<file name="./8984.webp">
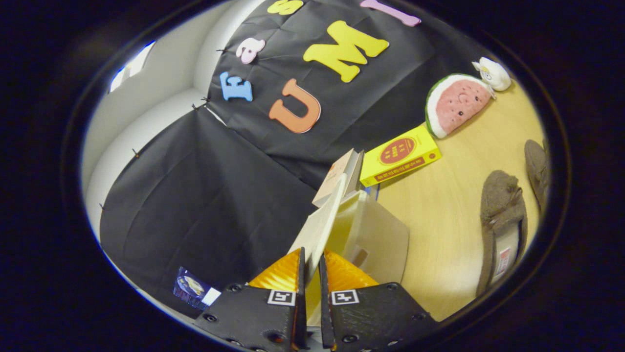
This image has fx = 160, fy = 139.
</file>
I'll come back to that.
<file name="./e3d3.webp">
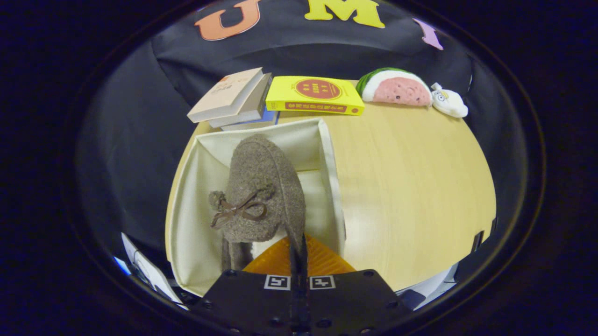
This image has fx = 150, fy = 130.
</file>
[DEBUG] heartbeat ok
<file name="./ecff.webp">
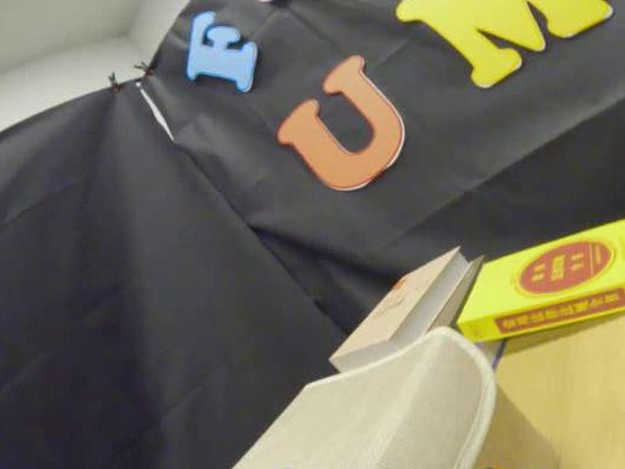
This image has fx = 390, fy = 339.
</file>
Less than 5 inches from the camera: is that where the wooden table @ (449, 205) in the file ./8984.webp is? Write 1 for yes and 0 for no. 0
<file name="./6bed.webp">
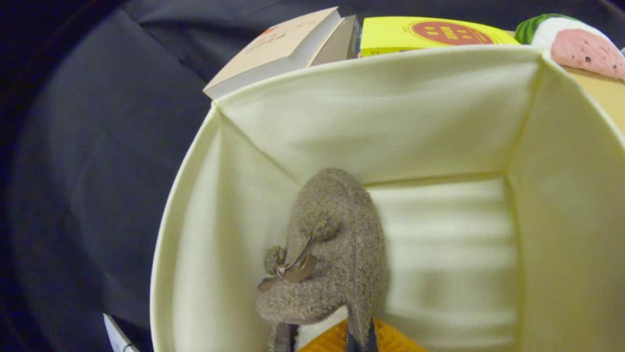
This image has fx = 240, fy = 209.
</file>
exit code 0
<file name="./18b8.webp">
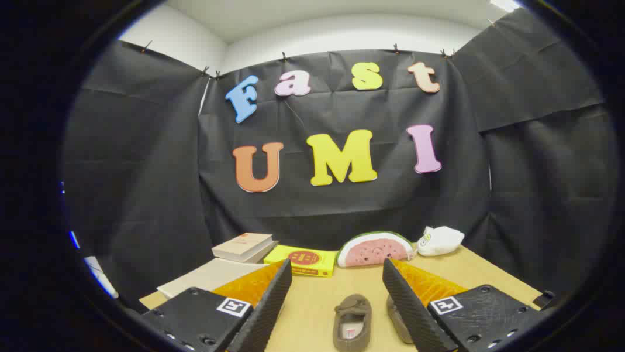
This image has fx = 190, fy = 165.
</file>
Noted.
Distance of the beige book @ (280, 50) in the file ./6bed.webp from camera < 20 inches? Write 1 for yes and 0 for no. 1
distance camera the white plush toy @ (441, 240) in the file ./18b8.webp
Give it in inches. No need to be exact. 21
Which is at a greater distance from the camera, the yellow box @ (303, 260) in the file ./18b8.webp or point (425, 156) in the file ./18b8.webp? point (425, 156) in the file ./18b8.webp
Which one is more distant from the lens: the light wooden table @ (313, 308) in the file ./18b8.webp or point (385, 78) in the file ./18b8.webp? point (385, 78) in the file ./18b8.webp
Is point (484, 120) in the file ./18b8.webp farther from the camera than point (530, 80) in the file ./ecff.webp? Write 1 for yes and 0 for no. 1
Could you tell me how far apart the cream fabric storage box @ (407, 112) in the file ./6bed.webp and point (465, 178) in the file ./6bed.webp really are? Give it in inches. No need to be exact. 4
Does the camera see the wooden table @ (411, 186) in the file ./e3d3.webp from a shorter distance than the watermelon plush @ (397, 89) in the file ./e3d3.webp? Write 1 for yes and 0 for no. 1
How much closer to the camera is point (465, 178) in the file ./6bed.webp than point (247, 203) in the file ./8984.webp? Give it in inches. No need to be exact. 33
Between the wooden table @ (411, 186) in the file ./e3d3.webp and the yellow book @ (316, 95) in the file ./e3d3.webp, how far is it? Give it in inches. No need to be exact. 14
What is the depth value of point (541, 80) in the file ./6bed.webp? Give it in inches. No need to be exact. 3
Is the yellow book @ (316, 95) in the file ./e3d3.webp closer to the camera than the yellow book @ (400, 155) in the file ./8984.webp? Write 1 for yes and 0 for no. 1
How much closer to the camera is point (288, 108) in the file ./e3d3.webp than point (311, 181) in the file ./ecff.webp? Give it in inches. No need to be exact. 27
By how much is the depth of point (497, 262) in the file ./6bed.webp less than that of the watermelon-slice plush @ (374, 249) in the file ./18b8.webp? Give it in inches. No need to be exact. 19
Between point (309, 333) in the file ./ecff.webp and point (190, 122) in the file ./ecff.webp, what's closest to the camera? point (309, 333) in the file ./ecff.webp
